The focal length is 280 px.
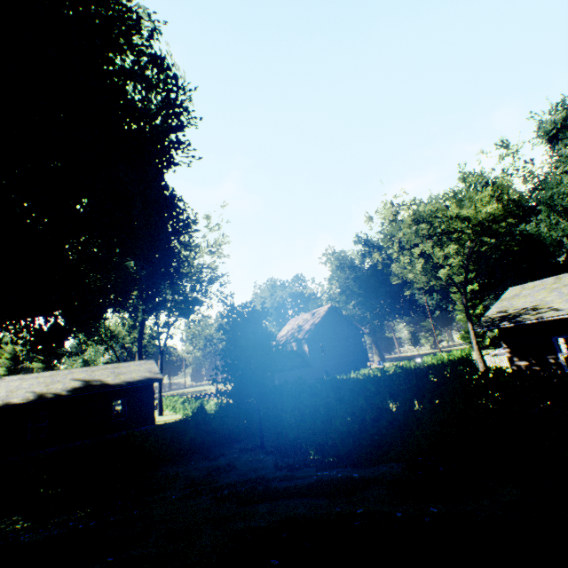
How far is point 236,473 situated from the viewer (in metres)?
12.3

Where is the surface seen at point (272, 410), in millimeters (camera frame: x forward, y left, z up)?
(16312, 688, -7264)

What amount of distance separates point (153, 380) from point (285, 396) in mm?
13767

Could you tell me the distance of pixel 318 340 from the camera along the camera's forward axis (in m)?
38.6

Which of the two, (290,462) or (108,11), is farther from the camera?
(290,462)

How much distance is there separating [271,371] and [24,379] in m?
22.0

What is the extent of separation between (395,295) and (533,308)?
6307 centimetres

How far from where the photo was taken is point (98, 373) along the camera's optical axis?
82.1ft

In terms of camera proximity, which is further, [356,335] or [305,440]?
[356,335]

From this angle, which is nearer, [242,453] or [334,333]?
[242,453]

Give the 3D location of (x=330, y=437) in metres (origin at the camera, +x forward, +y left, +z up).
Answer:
(12.11, -1.99, -6.57)

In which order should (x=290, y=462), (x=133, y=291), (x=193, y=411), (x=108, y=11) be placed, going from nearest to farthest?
(x=108, y=11) < (x=290, y=462) < (x=133, y=291) < (x=193, y=411)

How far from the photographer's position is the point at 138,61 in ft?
43.1

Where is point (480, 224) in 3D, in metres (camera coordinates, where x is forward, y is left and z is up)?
(31.42, -21.75, 6.63)

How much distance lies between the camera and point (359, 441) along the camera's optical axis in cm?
1048

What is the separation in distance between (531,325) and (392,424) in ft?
32.6

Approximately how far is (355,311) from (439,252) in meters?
37.9

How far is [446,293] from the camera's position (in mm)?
65562

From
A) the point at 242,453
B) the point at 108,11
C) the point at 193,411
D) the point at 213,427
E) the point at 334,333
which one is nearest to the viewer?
the point at 108,11

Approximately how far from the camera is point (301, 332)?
4025 centimetres

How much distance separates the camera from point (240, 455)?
15.0 m

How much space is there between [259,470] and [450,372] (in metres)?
8.78

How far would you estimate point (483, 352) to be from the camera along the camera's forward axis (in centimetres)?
5675
